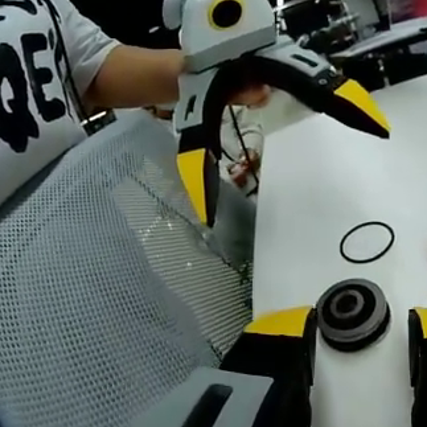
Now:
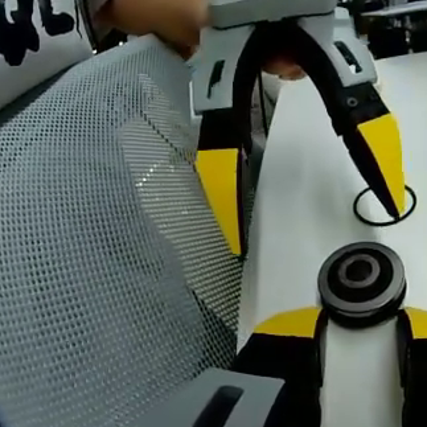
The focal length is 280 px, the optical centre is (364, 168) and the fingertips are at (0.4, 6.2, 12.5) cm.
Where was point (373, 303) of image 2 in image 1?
[361, 329]
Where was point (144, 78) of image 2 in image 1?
[139, 153]
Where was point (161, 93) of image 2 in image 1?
[156, 164]
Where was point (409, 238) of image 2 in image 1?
[389, 268]
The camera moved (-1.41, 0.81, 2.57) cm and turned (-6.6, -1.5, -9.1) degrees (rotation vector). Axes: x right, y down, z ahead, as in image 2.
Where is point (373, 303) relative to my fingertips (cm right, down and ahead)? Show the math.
Same point in image 1: (361, 329)
Lens distortion: too large to triangulate
Depth ≈ 11.2 cm
Right of the camera ≈ 0.4 cm
Down from the camera ≈ 5.9 cm
Offset = (right, down, depth) − fingertips = (0.4, 5.9, 11.2) − (0.4, 6.2, 12.5) = (0.0, -0.3, -1.3) cm
Between the fingers? yes
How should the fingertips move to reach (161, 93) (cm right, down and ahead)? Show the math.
Same point in image 1: (156, 164)
Lens distortion: too large to triangulate
Depth ≈ 19.4 cm
Right of the camera ≈ -17.9 cm
Down from the camera ≈ -6.7 cm
Offset = (right, down, depth) − fingertips = (-17.9, -6.7, 19.4) − (0.4, 6.2, 12.5) = (-18.3, -12.9, 6.9) cm
Between the fingers? no
